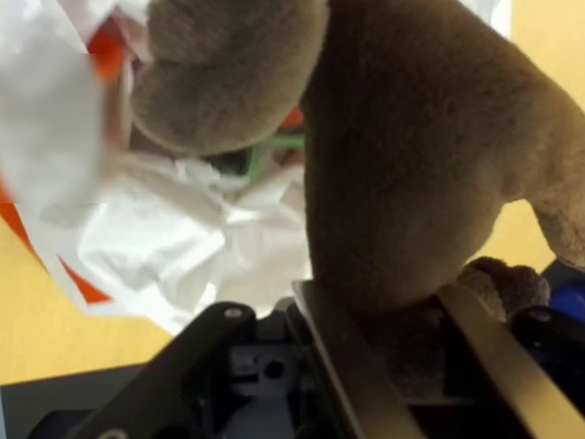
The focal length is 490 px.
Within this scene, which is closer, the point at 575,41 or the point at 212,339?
the point at 212,339

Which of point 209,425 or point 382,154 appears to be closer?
point 209,425

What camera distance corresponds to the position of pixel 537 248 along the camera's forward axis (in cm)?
76.5

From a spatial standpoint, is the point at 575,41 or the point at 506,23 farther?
the point at 575,41

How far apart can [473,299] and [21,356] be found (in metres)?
0.492

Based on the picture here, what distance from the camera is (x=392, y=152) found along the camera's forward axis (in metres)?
0.114

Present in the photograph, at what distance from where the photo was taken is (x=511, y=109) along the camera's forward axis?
109 mm

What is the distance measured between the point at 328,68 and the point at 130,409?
0.084m

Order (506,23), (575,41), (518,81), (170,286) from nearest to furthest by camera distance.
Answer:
1. (518,81)
2. (170,286)
3. (506,23)
4. (575,41)

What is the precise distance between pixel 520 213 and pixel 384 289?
608 mm

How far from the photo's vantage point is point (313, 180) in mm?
127

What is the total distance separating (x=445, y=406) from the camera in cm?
9.5

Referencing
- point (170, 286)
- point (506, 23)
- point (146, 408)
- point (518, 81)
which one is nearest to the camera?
point (146, 408)

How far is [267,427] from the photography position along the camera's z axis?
0.385 feet

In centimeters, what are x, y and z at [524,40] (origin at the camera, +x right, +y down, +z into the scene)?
(20.3, -15.7, 44.2)

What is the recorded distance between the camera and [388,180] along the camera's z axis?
0.116 m

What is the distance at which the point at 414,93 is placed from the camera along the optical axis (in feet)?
0.362

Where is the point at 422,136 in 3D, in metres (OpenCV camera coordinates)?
(0.029, -0.019, 0.112)

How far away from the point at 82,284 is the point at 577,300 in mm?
4440

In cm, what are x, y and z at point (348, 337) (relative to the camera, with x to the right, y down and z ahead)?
(1.2, 2.5, 10.6)

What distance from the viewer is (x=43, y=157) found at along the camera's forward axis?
0.721 ft

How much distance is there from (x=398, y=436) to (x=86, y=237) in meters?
0.192

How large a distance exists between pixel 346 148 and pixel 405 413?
62 mm
